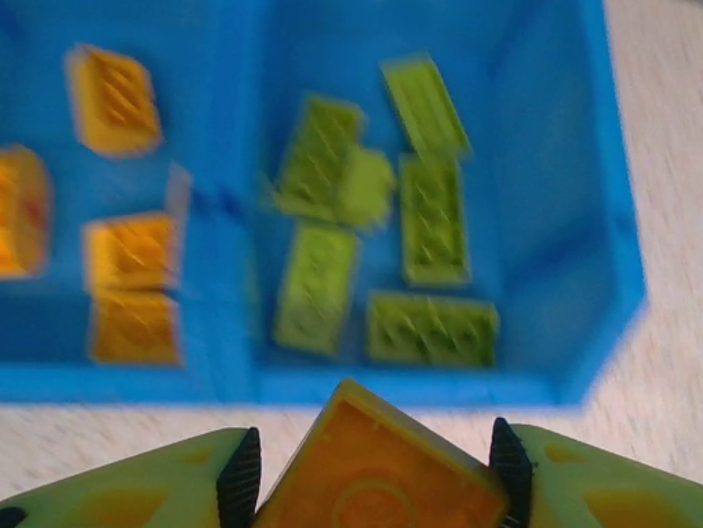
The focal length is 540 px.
nearer item, point column 157, row 58 vs the orange lego near column 374, row 523: The orange lego near column 374, row 523
distance camera to point column 57, row 115: 30.4 cm
point column 312, row 18/point column 270, row 371 closer to camera: Point column 270, row 371
the orange lego near column 374, row 523 ↔ the tray near column 608, row 177 distance: 16.5 cm
Euclidean point column 516, row 201–point column 270, row 371: 15.1 cm
the tray near column 608, row 177 depth (from camera): 19.6 cm
camera depth of point column 516, row 201: 27.6 cm
point column 157, row 58 distance from point column 57, row 115: 6.5 cm
